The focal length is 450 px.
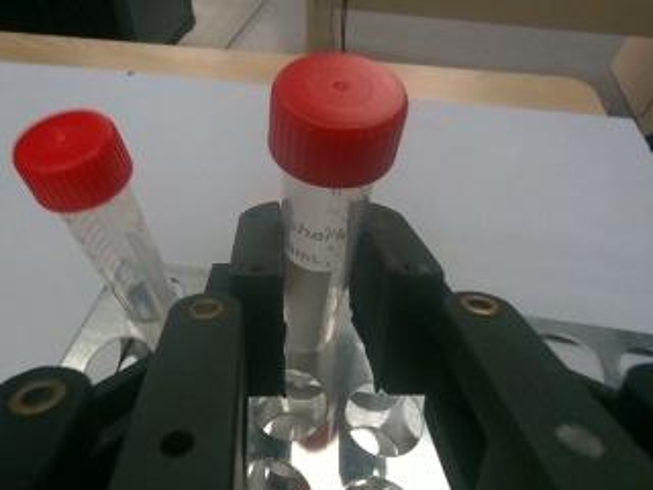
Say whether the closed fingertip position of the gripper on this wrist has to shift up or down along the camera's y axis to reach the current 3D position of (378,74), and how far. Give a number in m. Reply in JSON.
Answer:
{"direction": "up", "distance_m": 0.032}

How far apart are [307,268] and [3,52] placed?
527mm

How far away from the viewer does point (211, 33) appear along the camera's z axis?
208.1 cm

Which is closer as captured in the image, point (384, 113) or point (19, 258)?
point (384, 113)

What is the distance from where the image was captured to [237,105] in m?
0.341

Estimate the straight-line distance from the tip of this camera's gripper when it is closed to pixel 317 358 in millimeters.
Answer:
22

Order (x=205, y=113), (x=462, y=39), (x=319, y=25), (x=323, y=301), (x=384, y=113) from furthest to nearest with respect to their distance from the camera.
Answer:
(x=462, y=39)
(x=319, y=25)
(x=205, y=113)
(x=323, y=301)
(x=384, y=113)

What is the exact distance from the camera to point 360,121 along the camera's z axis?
62mm

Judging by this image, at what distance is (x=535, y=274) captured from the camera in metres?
0.240

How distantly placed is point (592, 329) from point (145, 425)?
127mm

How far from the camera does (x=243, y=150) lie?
303mm

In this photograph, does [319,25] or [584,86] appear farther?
[319,25]

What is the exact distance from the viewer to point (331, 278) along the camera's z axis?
0.090m

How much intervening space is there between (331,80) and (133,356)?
92 mm

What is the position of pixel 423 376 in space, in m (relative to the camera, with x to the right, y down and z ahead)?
(0.017, 0.024, 0.083)

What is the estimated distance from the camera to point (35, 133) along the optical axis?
0.084 meters

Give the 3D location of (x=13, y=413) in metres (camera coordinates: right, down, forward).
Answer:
(-0.038, 0.021, 0.050)

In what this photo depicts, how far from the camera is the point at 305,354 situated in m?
0.107

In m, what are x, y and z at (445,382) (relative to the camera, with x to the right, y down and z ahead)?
(0.020, 0.023, 0.076)

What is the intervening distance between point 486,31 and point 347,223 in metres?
2.370

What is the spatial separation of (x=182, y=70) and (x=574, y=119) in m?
0.340

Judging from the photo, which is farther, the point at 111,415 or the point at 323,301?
the point at 323,301

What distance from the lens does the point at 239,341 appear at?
0.211ft

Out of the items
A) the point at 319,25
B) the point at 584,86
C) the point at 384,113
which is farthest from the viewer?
the point at 319,25

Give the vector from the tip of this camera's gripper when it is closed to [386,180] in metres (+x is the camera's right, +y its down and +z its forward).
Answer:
(0.039, -0.047, 0.175)

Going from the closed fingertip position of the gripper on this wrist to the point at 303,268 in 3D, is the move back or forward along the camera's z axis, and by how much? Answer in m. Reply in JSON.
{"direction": "back", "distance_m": 0.025}

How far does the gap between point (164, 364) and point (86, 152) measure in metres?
0.047
